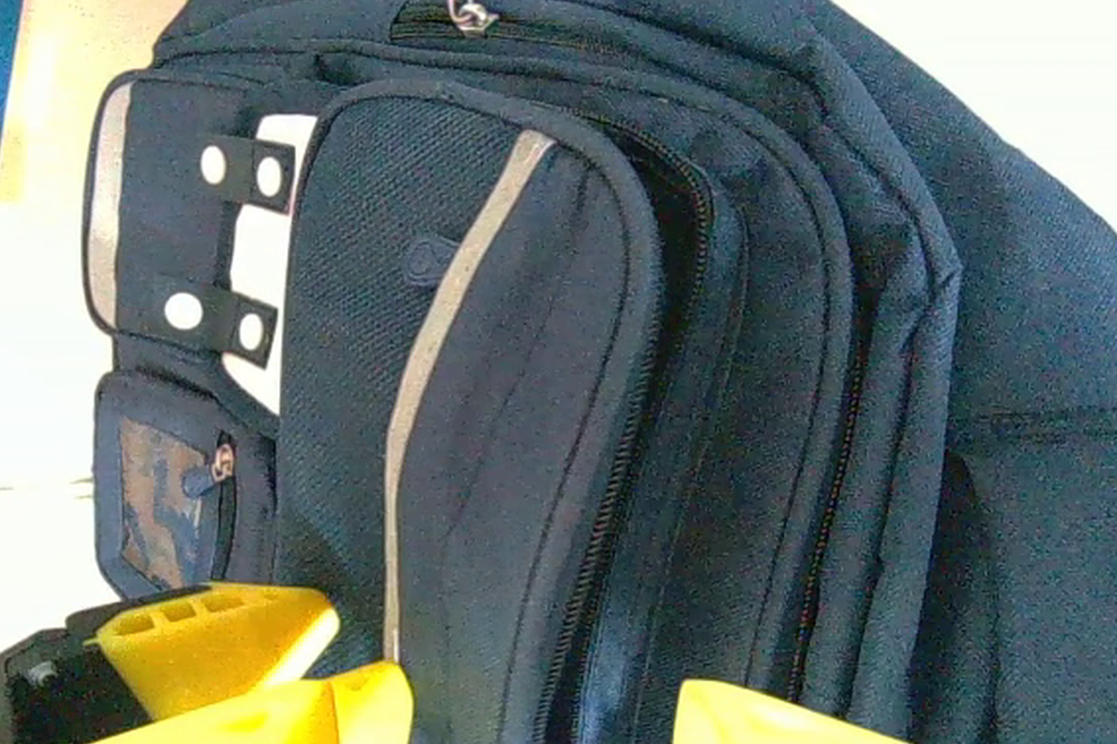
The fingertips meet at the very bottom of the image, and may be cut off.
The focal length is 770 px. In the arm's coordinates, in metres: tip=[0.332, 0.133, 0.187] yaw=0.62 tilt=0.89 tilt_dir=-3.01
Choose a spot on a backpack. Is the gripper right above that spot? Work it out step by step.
Backpack: pixel (757, 268)
Going straight down, the gripper lands at: (900, 561)
Gap right in the image ≈ -0.030 m
Gap up in the image ≈ 0.068 m
Image right, in the arm's axes = (cos(yaw), sin(yaw)) = (cos(0.62), sin(0.62)) = (0.814, 0.581)
Image up, in the arm's axes = (-sin(yaw), cos(yaw)) = (-0.581, 0.814)
Move = gap right * image right + gap up * image up = -0.030 * (0.814, 0.581) + 0.068 * (-0.581, 0.814) = (-0.064, 0.038) m
Target = tip + move = (0.332, 0.133) + (-0.064, 0.038) = (0.268, 0.171) m
Length of the move = sqrt((-0.064)^2 + 0.038^2) = 0.074 m
Lined up (within 0.02 m)? 0.074 >= 0.02, so no
